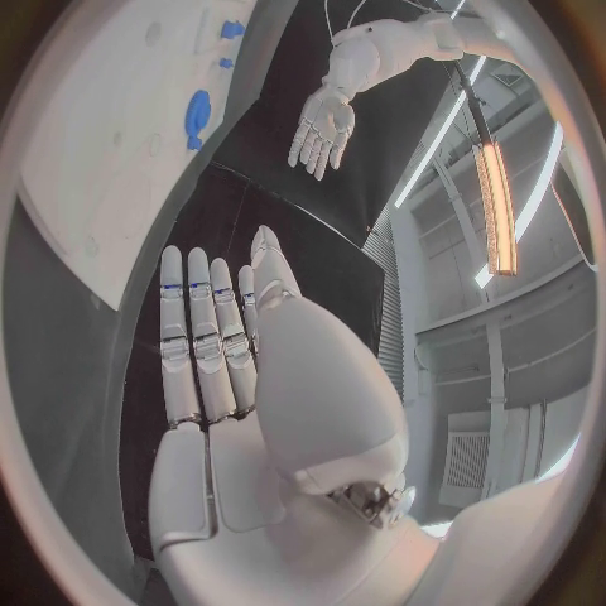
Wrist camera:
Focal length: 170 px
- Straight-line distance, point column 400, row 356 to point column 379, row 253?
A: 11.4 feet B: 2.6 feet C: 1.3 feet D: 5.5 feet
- B: 2.6 feet
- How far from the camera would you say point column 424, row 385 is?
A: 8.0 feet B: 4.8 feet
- B: 4.8 feet
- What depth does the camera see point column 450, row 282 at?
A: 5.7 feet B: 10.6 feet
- A: 5.7 feet
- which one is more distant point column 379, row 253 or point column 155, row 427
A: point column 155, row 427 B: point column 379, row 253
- B: point column 379, row 253
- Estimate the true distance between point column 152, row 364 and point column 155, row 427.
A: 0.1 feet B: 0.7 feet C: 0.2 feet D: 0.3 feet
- B: 0.7 feet
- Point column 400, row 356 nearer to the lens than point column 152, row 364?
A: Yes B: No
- B: No
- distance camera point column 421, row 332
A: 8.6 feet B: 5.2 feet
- B: 5.2 feet
